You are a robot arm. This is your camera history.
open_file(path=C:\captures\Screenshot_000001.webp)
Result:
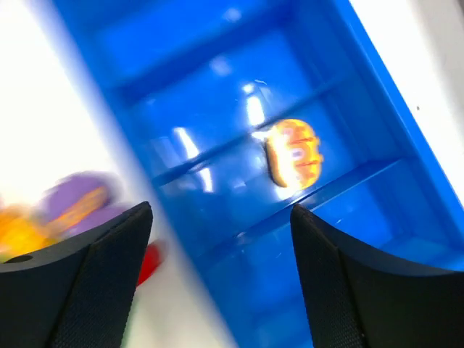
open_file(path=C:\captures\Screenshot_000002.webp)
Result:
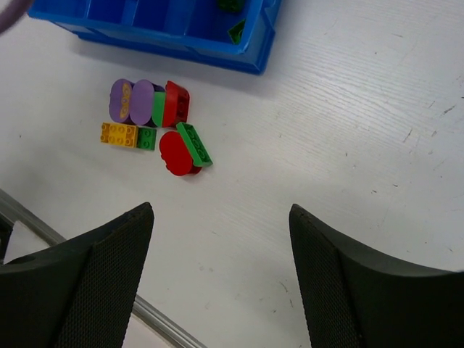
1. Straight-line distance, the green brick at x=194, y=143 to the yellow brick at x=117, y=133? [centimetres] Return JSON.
{"estimate_cm": 13}
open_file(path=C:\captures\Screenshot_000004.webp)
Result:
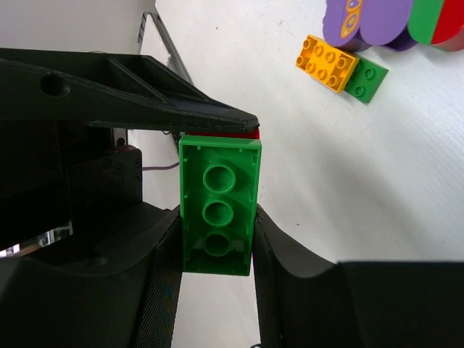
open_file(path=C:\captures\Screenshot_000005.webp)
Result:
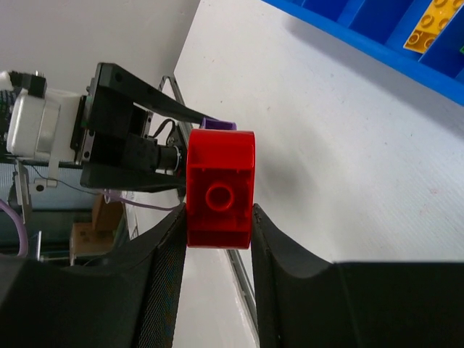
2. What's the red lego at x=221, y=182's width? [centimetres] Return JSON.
{"estimate_cm": 3}
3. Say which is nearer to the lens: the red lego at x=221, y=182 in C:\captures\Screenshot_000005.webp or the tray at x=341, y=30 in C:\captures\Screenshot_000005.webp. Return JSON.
{"estimate": "red lego"}
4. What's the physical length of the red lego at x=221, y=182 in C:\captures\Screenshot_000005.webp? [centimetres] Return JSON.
{"estimate_cm": 6}
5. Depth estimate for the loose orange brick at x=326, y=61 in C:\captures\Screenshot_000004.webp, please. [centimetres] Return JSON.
{"estimate_cm": 26}
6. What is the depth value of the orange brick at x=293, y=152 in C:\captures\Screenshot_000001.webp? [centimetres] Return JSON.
{"estimate_cm": 26}
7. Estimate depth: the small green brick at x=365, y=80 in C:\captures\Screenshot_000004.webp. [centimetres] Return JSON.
{"estimate_cm": 25}
